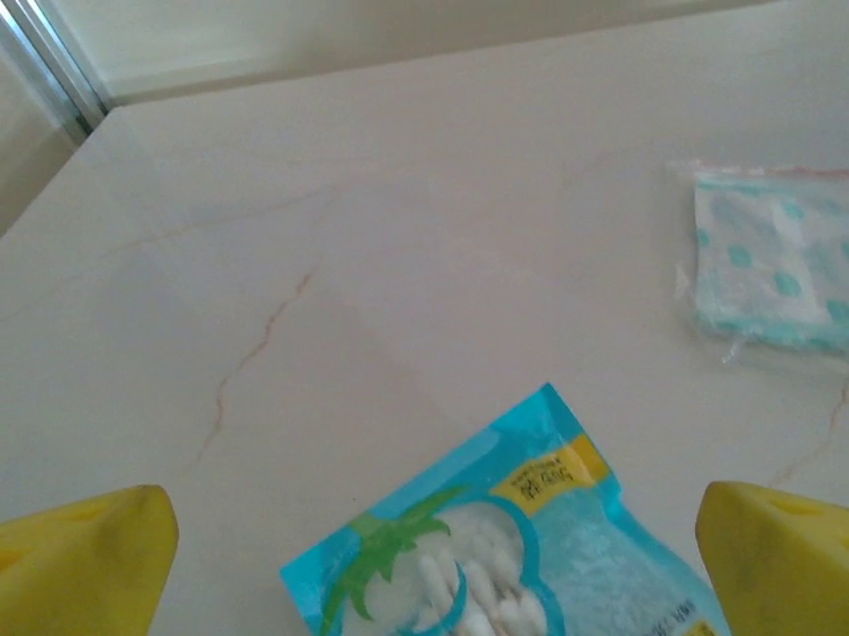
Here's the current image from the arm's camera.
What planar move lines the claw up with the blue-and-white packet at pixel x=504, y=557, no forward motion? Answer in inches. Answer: 0.7 inches to the right, then 1.7 inches down
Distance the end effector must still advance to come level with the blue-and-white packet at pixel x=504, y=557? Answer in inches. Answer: 1.0 inches
